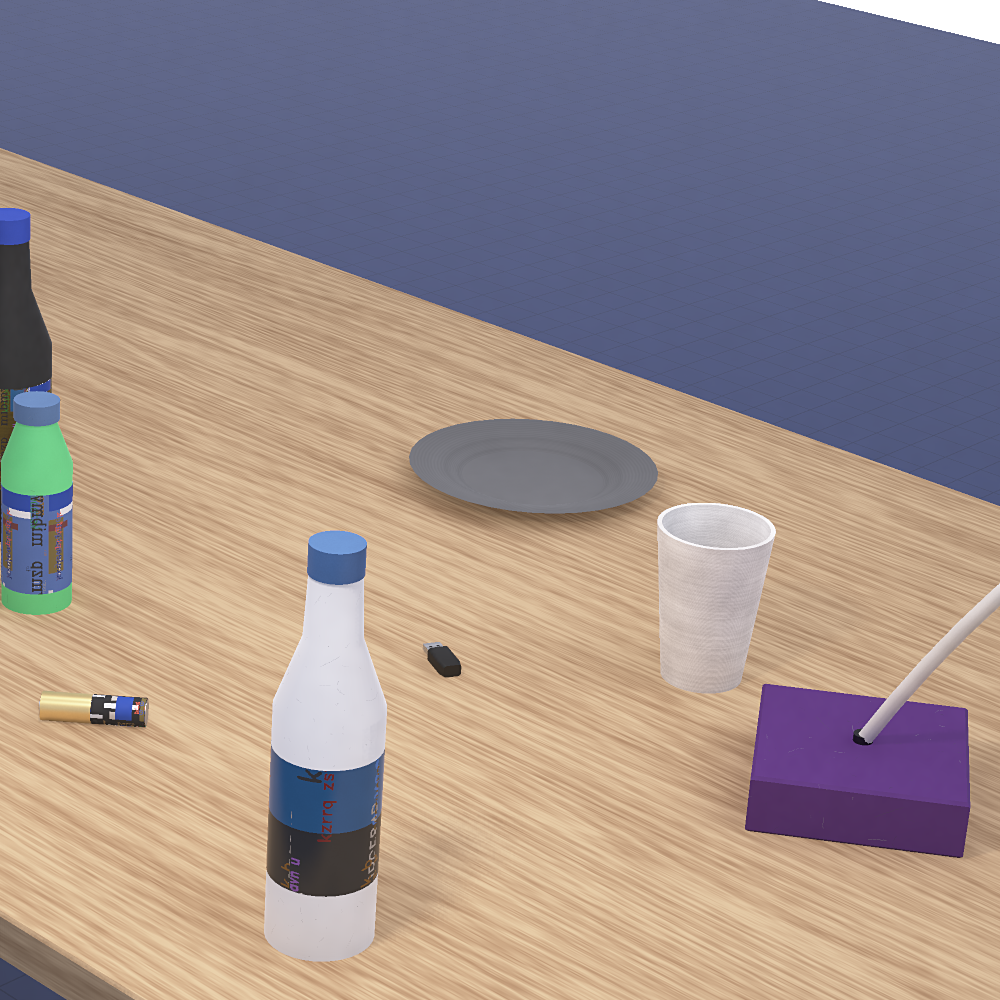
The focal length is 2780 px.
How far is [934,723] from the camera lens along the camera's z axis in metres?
1.71

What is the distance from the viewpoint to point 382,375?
7.593 feet

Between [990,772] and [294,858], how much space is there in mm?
495

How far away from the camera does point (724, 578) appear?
1765 mm

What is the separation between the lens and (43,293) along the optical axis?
2.45m

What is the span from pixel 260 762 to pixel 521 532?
0.41 meters

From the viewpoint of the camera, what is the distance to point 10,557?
183.8cm

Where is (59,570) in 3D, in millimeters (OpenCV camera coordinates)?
(-292, 47, 1844)

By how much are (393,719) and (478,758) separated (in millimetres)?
70

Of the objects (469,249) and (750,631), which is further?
(469,249)

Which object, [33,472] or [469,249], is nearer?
[33,472]

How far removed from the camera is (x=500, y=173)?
5186 millimetres

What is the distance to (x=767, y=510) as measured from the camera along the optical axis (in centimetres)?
209.9

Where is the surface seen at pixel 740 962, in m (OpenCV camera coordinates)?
(0.130, 0.251, 1.507)

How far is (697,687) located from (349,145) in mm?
3604

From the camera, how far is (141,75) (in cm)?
567.7

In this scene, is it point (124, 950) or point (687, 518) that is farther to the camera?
point (687, 518)

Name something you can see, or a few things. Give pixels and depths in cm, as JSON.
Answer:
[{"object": "battery", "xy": [93, 708], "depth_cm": 170.1}, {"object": "cup", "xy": [709, 592], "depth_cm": 176.9}]
